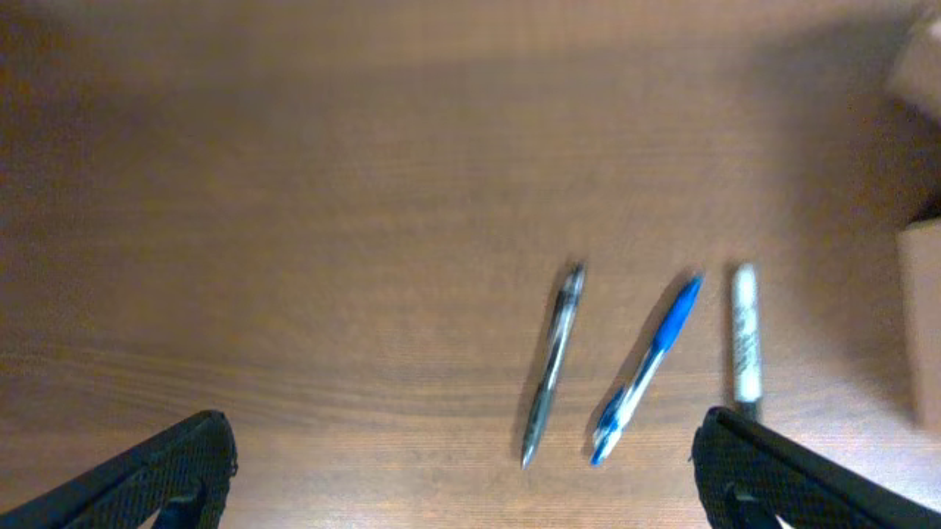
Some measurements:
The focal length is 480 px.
the grey pen near (569, 293) forward separation from the jaw tips along the tool axis: 21.1 centimetres.
the blue pen near (619, 410) forward separation from the jaw tips along the tool axis: 16.8 centimetres.
the grey pen near (569, 293) L-R distance from jaws: Right by 6.7 centimetres.
lateral gap from the gripper to the blue pen near (619, 410): Right by 9.8 centimetres.
